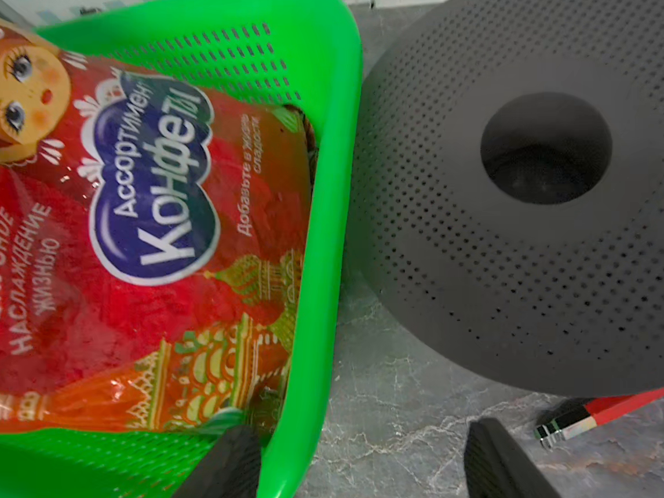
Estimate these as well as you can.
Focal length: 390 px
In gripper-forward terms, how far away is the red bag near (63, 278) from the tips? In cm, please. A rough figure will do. 9 centimetres
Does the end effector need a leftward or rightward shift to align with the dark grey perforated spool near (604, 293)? right
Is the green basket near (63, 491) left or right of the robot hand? left
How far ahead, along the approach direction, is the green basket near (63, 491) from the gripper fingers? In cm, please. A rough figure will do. 4 centimetres
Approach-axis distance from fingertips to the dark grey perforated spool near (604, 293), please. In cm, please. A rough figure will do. 7 centimetres
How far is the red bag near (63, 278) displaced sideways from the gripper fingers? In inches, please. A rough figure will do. 6 inches to the left
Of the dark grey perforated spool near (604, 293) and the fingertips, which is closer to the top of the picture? the dark grey perforated spool near (604, 293)
